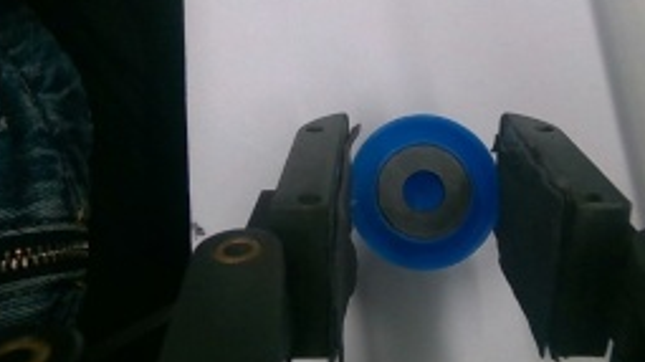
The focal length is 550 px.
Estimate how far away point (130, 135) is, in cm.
20.8
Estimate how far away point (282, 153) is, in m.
0.124
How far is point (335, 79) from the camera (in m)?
0.129
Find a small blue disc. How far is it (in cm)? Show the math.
Location: (423, 173)
Opposite edges: (424, 115), (424, 269)
Span in pixels = 269 − 115 = 154 px
Physical span ≈ 2.5 cm
Depth = focal length × physical span / span in pixels = 550 × 2.5 / 154 = 8.9 cm
